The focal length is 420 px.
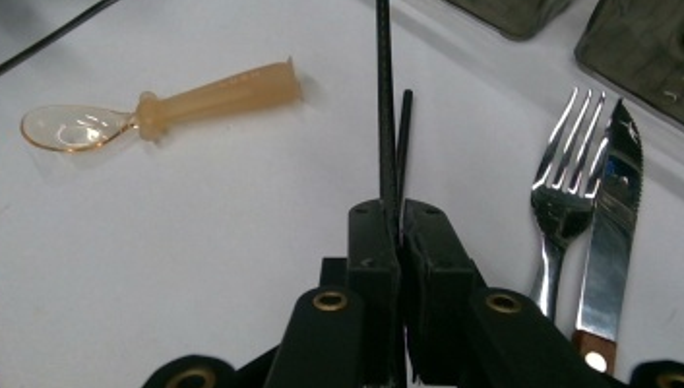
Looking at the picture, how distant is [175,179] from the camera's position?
19.3 cm

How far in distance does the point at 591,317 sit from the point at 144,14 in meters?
0.28

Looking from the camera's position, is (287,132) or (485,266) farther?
(287,132)

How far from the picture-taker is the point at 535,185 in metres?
0.17

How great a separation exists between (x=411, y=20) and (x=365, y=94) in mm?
56

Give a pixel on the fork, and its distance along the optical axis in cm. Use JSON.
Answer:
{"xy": [560, 177], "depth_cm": 17.1}

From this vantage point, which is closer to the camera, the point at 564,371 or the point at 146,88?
the point at 564,371

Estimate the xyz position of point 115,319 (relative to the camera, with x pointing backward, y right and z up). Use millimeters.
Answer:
(-163, -88, -49)

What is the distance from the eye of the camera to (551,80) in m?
0.20

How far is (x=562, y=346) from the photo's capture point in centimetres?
5.6

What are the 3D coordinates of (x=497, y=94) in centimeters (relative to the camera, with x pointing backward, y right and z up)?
(-19.7, 7.3, 4.7)

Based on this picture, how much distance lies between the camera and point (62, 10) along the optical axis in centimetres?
26.4

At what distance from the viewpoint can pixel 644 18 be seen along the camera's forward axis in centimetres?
16.2

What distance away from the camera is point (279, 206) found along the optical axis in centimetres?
18.0

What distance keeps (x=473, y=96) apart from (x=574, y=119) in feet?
0.15

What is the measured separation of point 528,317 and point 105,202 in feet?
0.61

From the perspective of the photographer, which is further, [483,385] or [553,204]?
[553,204]

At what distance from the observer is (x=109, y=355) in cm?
15.7
